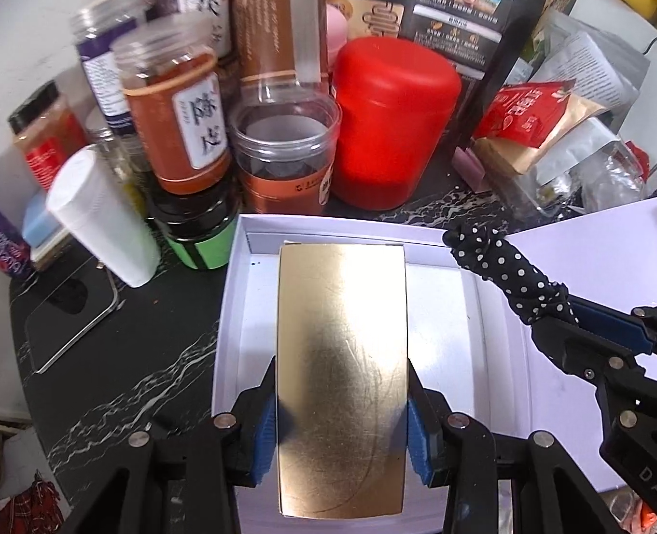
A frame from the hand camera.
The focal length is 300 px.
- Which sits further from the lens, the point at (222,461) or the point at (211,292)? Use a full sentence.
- Between the point at (211,292) and the point at (222,461), the more distant from the lens is the point at (211,292).
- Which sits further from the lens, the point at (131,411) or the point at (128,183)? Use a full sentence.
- Between the point at (128,183) and the point at (131,411), the more distant from the lens is the point at (128,183).
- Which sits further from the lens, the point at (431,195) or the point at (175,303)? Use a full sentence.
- Between the point at (175,303) and the point at (431,195), the more distant from the lens is the point at (431,195).
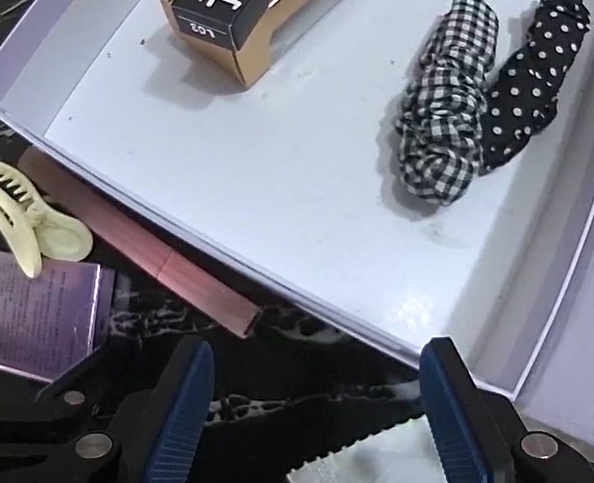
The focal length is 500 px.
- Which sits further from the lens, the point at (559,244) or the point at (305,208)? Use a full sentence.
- Between the point at (305,208) and the point at (559,244), the more distant from the lens is the point at (305,208).
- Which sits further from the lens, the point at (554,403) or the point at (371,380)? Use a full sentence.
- Between the point at (371,380) and the point at (554,403), the more distant from the lens is the point at (371,380).
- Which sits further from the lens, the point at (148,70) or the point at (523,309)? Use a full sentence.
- Between the point at (523,309) and the point at (148,70), the more distant from the lens is the point at (148,70).
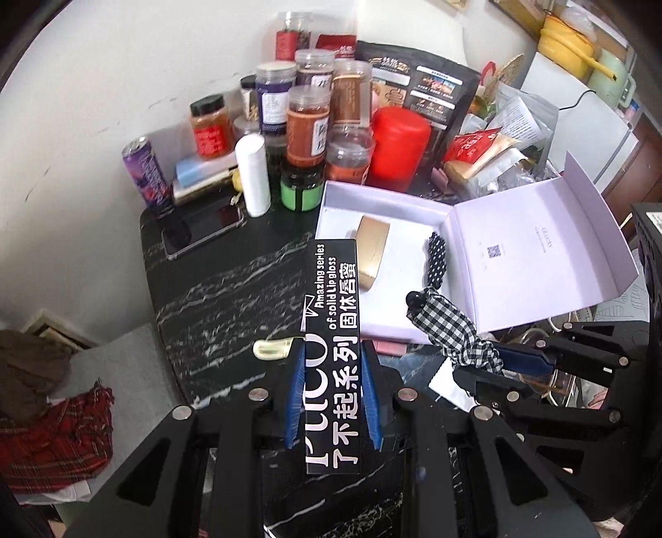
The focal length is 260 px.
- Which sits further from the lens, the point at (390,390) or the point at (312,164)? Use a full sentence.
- Between the point at (312,164) and the point at (390,390), the more distant from the lens is the point at (312,164).
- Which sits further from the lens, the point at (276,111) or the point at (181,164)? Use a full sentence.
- Between the point at (181,164) and the point at (276,111), the more distant from the lens is the point at (181,164).
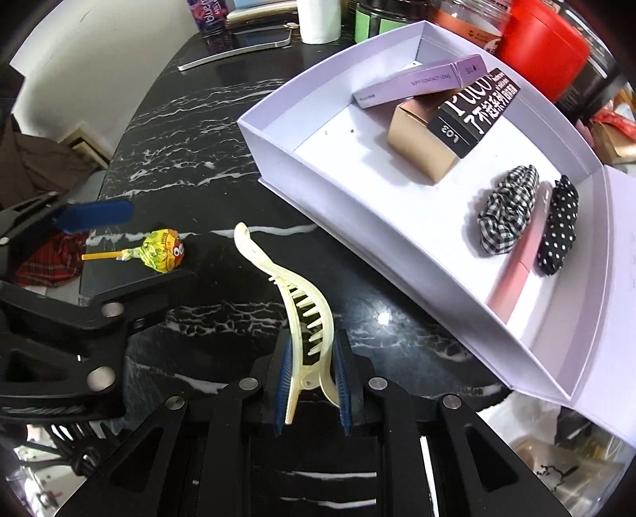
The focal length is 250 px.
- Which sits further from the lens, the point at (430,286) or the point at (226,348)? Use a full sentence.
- Between the point at (226,348) and the point at (430,286), the more distant from the lens is the point at (226,348).
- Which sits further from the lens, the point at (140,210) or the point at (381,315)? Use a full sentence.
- Between the point at (381,315) and the point at (140,210), the more distant from the lens is the point at (140,210).
